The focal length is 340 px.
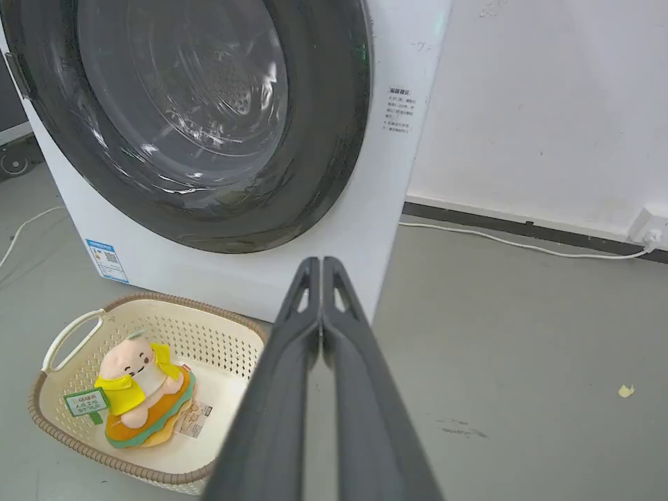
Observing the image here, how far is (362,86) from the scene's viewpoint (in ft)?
1.081

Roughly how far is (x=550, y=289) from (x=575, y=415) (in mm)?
332

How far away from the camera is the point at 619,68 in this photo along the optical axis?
73.3 cm

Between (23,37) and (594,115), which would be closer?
(23,37)

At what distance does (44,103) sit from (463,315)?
849 mm

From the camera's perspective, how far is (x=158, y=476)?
365 millimetres

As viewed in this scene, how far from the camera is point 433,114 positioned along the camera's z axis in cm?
87.3

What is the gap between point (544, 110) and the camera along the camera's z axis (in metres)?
0.814

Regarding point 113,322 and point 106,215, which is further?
point 106,215

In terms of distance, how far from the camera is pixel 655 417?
625 mm

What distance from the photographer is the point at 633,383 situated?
67.7 centimetres

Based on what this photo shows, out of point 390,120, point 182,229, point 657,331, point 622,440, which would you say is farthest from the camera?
point 657,331

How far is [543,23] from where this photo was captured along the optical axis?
2.347ft

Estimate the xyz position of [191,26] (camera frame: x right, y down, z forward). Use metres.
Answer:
(-0.178, -0.280, 0.407)

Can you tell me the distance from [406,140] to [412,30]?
4.28 inches

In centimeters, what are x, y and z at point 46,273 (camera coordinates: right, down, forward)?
(-68.9, 5.6, 76.3)

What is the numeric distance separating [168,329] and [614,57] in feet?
3.439

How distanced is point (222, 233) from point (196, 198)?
0.062 m

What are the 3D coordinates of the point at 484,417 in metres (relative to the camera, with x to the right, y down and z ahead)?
(0.261, 0.291, 0.607)

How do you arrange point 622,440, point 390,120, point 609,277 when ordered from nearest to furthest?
point 390,120 → point 622,440 → point 609,277

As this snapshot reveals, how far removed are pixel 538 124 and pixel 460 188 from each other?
23.2cm

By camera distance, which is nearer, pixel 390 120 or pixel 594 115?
pixel 390 120

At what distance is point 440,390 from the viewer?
0.638 meters
